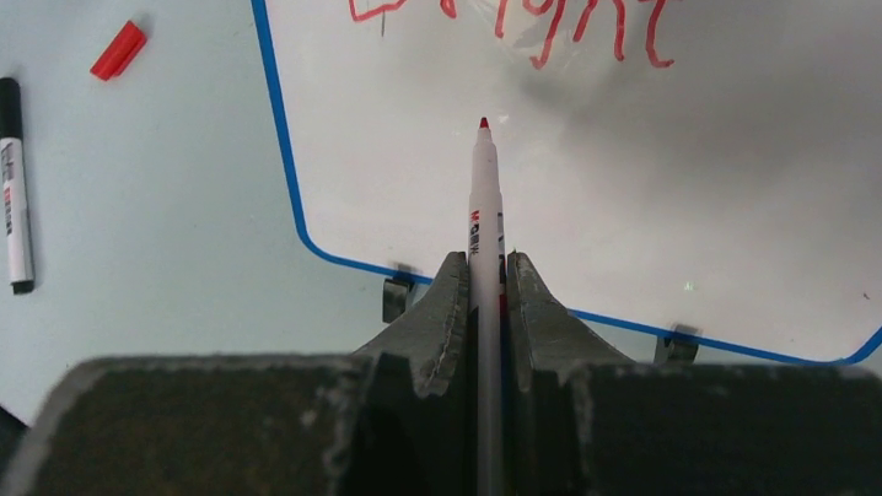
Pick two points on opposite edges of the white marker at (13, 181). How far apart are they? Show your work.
Physical span: about 13.7 cm
Opposite edges: (6, 77), (22, 293)
Span in pixels = sqrt((22 - 6)^2 + (293 - 77)^2) = 217 px
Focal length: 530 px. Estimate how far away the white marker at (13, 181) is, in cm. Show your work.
Distance = focal length * physical span / span in pixels = 530 * 13.7 / 217 = 33.5 cm
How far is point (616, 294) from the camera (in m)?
0.259
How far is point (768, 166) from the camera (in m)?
0.200
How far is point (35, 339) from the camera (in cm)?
31.0
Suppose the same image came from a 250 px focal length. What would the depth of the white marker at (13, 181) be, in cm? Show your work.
Distance = focal length * physical span / span in pixels = 250 * 13.7 / 217 = 15.8 cm
